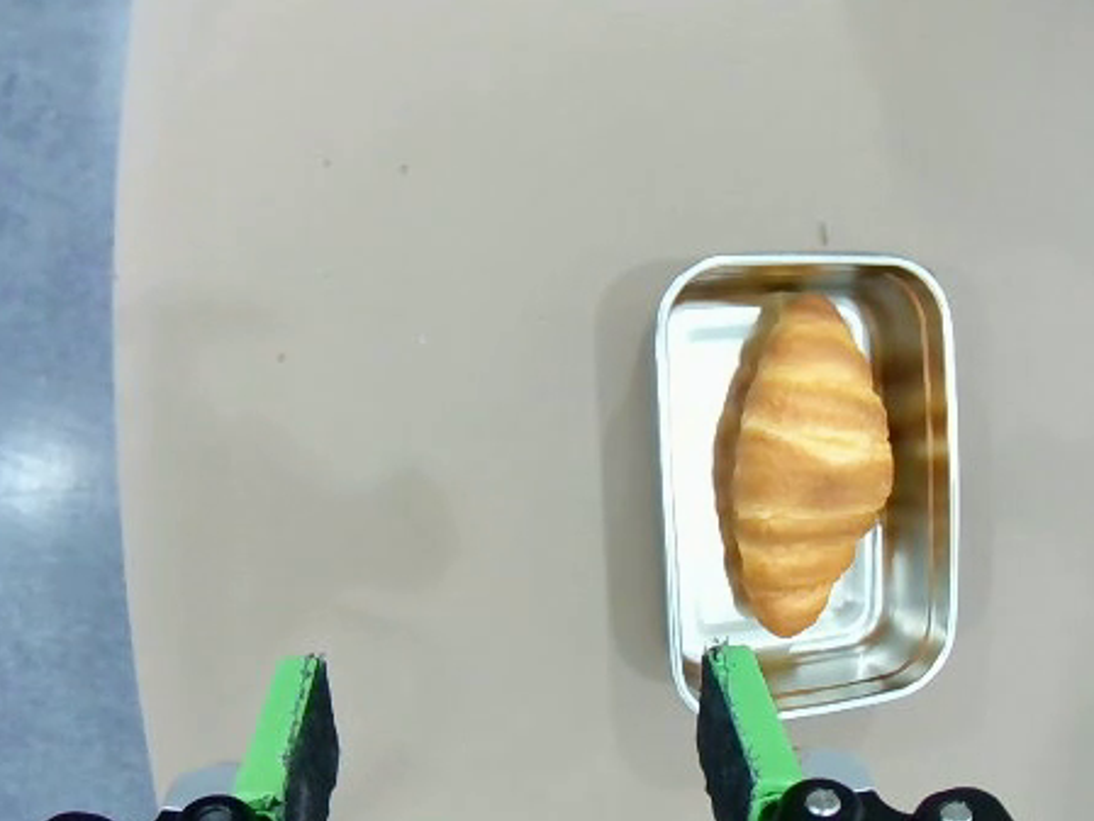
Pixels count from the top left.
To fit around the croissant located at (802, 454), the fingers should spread 8 cm.
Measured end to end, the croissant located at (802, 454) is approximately 14 cm.
